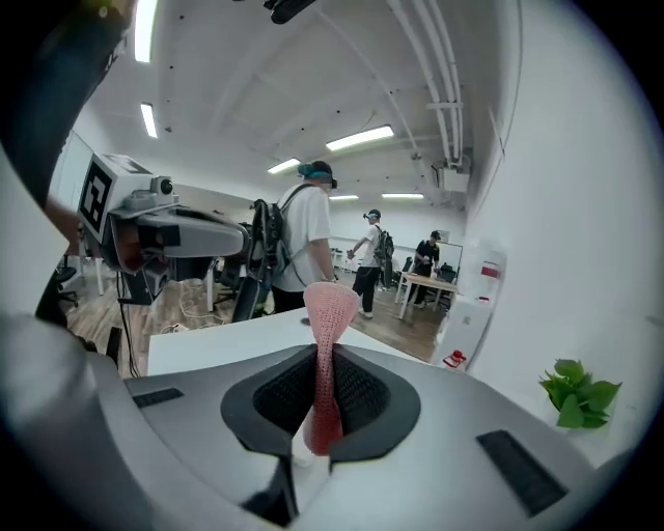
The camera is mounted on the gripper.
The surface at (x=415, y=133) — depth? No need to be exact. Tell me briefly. The depth of the surface at (x=415, y=133) is 7 ft.
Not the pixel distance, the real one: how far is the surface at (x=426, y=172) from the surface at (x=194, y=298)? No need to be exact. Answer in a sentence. Measured in 3D, the distance from the surface at (x=426, y=172) to the surface at (x=194, y=298) is 17 ft.
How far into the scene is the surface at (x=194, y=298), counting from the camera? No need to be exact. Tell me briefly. The surface at (x=194, y=298) is at a depth of 7 ft.
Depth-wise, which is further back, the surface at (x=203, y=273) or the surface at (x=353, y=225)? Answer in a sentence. Measured from the camera, the farther of the surface at (x=203, y=273) and the surface at (x=353, y=225) is the surface at (x=353, y=225).
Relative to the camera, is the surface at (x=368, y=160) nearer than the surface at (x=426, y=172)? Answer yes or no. No
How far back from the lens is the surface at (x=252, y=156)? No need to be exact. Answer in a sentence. In camera coordinates, the surface at (x=252, y=156) has a depth of 13 ft.
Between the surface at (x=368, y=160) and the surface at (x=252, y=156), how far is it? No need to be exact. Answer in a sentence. In the real scene, the surface at (x=252, y=156) and the surface at (x=368, y=160) are separated by 11 ft, point to point.
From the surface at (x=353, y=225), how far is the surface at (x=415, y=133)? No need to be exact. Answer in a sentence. The Euclidean distance from the surface at (x=353, y=225) to the surface at (x=415, y=133) measures 12 ft.
